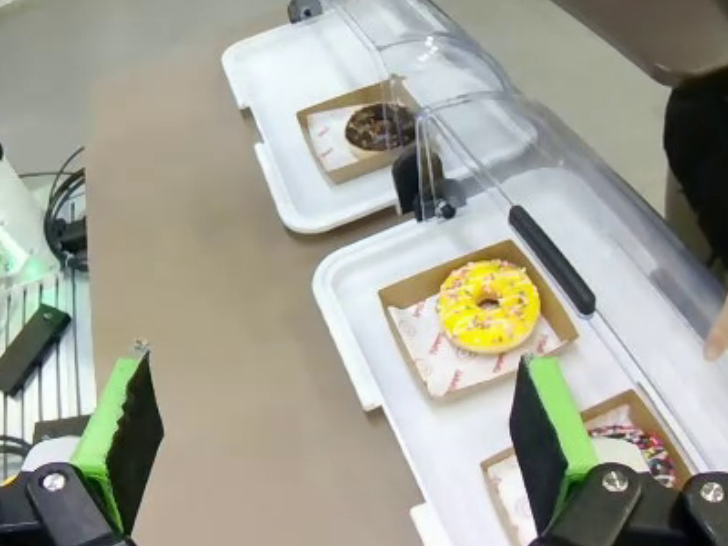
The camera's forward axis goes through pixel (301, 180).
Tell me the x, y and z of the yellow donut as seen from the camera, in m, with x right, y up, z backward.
(0.174, -0.125, -0.551)

